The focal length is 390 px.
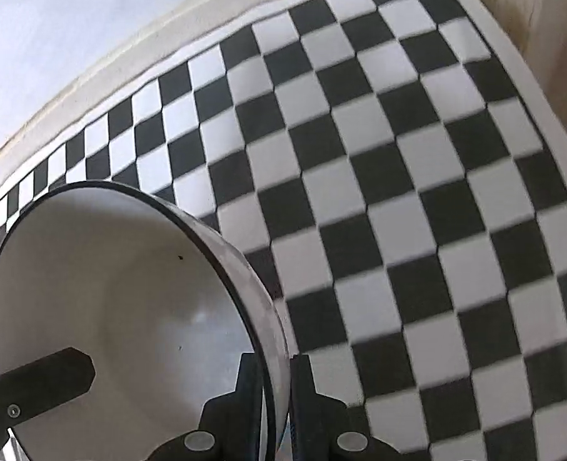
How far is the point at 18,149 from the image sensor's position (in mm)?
430

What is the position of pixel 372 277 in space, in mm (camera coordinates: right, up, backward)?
(62, -32, -265)

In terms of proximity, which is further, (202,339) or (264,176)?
(264,176)

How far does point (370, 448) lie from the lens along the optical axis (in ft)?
0.235

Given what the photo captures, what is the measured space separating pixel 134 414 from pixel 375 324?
173 millimetres

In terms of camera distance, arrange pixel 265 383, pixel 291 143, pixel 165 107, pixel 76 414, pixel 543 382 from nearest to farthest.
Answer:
pixel 265 383 → pixel 76 414 → pixel 543 382 → pixel 291 143 → pixel 165 107

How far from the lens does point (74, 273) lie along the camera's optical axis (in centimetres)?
12.8

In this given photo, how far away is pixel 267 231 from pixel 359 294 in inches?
3.40

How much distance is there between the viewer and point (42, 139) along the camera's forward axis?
17.00 inches

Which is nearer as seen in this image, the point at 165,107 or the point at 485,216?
the point at 485,216

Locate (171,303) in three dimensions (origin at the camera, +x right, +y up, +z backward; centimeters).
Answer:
(-4.4, -2.8, -14.4)

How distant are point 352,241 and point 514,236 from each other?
0.386ft

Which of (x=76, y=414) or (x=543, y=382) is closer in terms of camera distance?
(x=76, y=414)

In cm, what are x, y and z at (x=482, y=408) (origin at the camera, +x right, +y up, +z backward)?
(13.7, -11.7, -21.7)

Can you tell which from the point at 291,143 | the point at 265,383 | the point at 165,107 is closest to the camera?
the point at 265,383

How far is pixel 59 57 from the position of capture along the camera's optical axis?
1.114ft

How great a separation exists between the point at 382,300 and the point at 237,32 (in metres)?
0.291

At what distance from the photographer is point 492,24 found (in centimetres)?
26.1

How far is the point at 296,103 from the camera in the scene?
12.35 inches

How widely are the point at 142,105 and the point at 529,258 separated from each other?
0.387 m

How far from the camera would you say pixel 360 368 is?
0.255 meters

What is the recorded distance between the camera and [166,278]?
14.3cm

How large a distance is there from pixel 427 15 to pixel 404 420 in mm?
326
